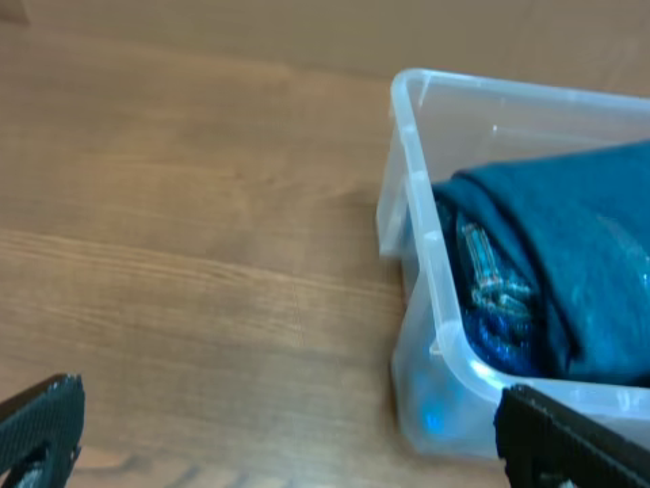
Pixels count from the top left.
- pixel x=393, y=231 minus pixel x=149, y=443 depth: 12 cm.
- closer to viewer pixel x=366, y=117 vs pixel x=237, y=380: Pixel x=237, y=380.
- depth reading for pixel x=473, y=212: 30 cm.
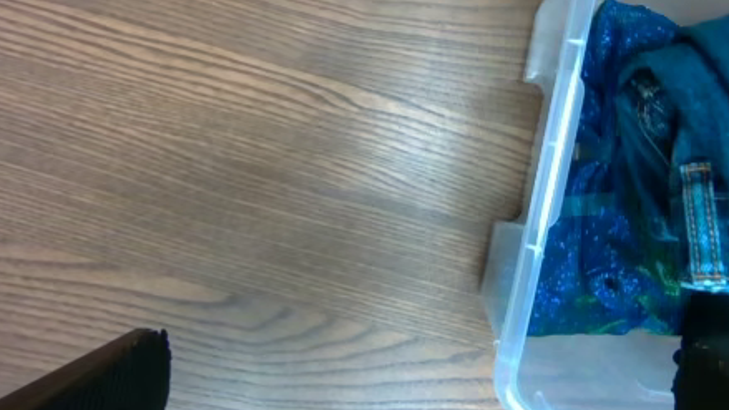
- pixel x=593, y=113 minus pixel x=166, y=362 depth: 20 cm.
- closer to viewer pixel x=372, y=130 vs pixel x=648, y=236: Pixel x=648, y=236.
- depth reading for pixel x=439, y=73: 38 cm.
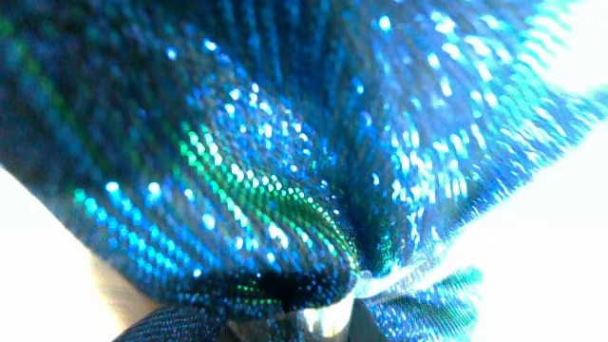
- depth reading for pixel x=45, y=294: 11 cm.
